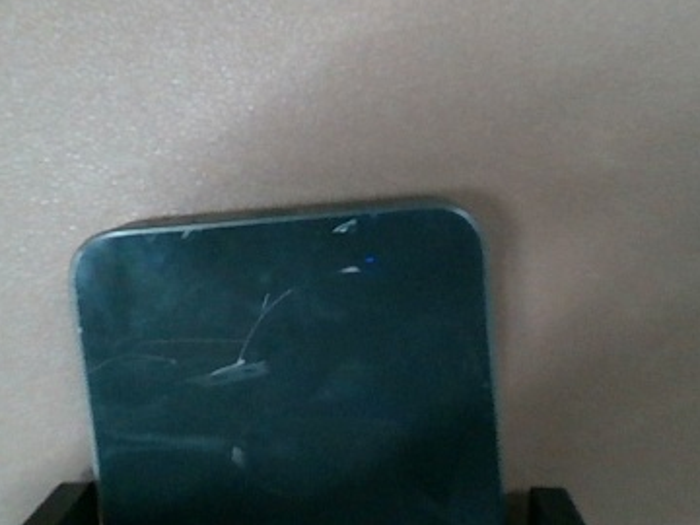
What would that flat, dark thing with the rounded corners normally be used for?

It looks like a smartphone, which is normally used for calls, messages and apps.

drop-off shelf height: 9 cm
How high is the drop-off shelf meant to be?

The drop-off shelf height is 9 cm.

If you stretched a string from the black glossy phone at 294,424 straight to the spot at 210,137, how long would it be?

6 centimeters.

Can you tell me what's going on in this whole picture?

A dark, glossy slab with rounded corners, which looks like a phone, is seen against a plain beige surface. Its face has several pale scratches or marks and a tiny blue spot of light. Two black gripper tips poke in at the bottom edge, one on either side of it.

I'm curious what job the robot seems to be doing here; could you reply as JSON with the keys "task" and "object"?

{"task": "gripping or handling an object", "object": "dark glossy slab that looks like a phone"}

